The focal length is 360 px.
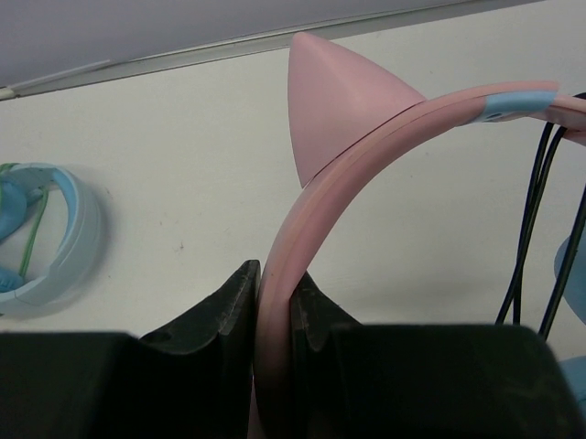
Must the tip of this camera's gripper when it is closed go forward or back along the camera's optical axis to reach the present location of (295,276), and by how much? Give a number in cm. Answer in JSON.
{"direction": "back", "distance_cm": 4.7}

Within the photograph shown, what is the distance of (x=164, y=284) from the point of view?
43.2 centimetres

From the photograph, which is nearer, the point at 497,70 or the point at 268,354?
the point at 268,354

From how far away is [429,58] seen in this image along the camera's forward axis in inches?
20.00

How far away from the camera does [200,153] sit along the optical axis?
489 mm

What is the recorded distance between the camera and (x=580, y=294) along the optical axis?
0.522 ft

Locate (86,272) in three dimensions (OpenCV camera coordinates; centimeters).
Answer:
(-25.5, 5.9, 44.6)

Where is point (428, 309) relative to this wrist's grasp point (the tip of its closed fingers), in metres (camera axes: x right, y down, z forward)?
(0.160, 0.077, 0.248)

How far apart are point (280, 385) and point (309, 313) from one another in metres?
0.029

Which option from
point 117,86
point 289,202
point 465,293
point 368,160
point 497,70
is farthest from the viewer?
point 117,86

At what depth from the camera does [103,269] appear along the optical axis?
0.446m

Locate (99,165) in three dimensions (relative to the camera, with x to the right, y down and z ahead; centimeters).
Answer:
(-26.6, -8.4, 49.7)

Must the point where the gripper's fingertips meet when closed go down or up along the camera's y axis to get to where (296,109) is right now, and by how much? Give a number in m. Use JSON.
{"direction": "up", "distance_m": 0.056}

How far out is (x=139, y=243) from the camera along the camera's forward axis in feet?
1.486

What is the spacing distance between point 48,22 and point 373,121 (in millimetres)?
573

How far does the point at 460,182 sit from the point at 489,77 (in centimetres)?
17.1

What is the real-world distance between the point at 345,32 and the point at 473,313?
436 millimetres

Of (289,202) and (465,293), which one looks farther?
(289,202)

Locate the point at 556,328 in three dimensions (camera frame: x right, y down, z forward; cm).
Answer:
(28.6, 11.1, 37.9)

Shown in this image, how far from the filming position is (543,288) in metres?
0.393

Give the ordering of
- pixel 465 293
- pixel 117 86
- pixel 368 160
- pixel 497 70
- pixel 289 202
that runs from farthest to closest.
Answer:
pixel 117 86
pixel 497 70
pixel 289 202
pixel 465 293
pixel 368 160

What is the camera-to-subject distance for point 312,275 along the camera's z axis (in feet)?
1.381

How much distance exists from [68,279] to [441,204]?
444 mm

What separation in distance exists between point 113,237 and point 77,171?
121 millimetres

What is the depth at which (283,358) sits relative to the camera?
0.334 feet

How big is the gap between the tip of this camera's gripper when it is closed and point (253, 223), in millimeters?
302
